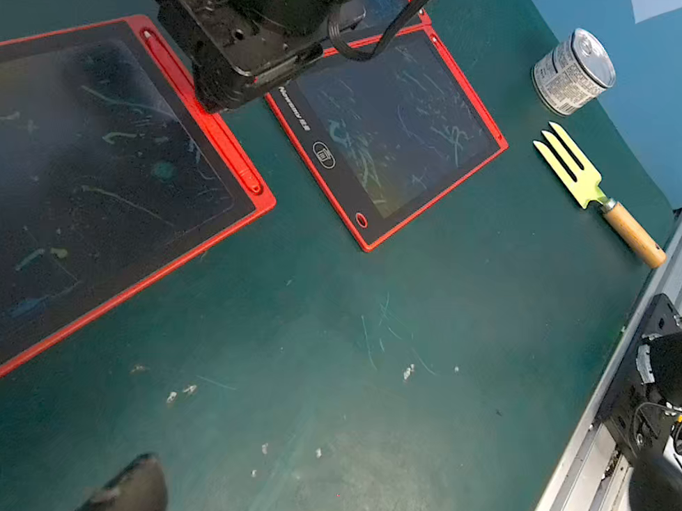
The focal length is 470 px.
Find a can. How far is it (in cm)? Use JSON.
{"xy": [576, 72], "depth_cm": 50.9}
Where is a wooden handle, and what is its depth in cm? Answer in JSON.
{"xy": [618, 217], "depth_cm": 50.7}
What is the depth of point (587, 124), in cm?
58.3
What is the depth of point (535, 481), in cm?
33.3
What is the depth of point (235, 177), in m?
0.289
